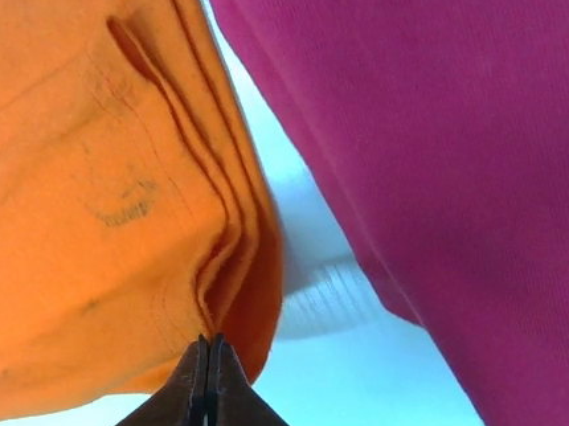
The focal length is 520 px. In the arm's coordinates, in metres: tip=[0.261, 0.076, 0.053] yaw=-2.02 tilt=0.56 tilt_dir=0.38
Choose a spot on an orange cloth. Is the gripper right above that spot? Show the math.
Orange cloth: at (40, 209)
Where the gripper would land: (257, 299)
Offset right in the image ≈ -0.090 m
Offset up in the image ≈ 0.019 m
Image right, in the arm's axes = (cos(yaw), sin(yaw)) = (cos(-2.02), sin(-2.02)) = (-0.434, -0.901)
Image up, in the arm's axes = (-sin(yaw), cos(yaw)) = (0.901, -0.434)
Move = offset right * image right + offset up * image up = -0.090 * (-0.434, -0.901) + 0.019 * (0.901, -0.434) = (0.056, 0.073) m
New position = tip + move = (0.261, 0.076) + (0.056, 0.073) = (0.317, 0.149) m
Distance to move = sqrt(0.056^2 + 0.073^2) = 0.092 m
Lined up (within 0.02 m)? 0.092 >= 0.02, so no
